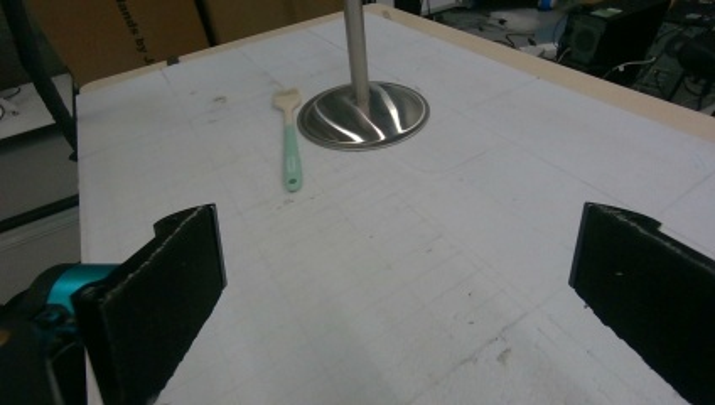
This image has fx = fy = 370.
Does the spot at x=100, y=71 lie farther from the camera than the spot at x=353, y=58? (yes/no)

yes

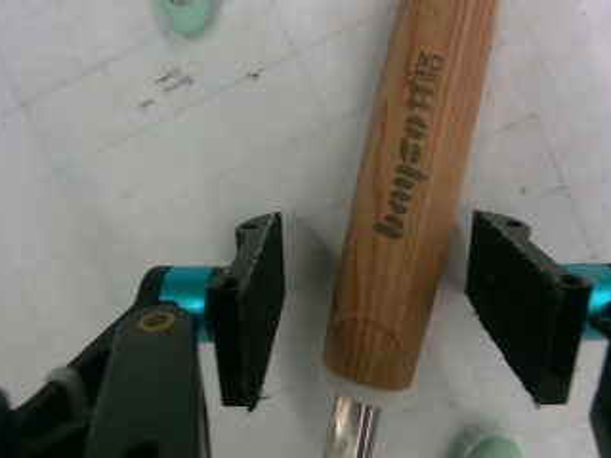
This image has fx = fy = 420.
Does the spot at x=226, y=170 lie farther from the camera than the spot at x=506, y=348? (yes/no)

yes

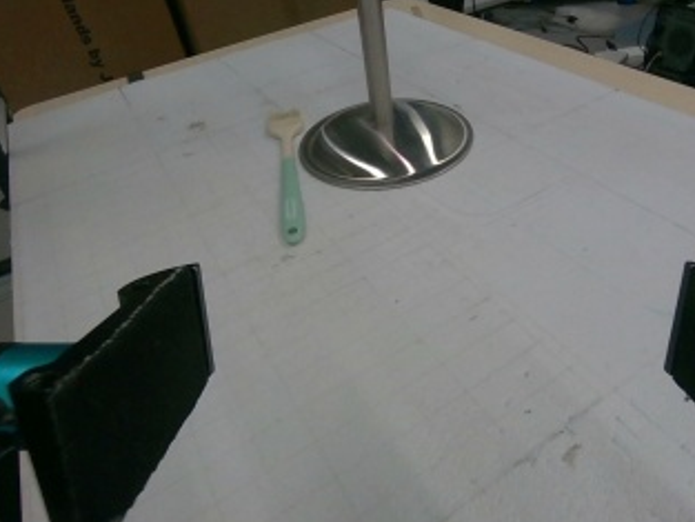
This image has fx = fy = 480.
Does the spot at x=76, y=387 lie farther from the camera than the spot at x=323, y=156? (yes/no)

no

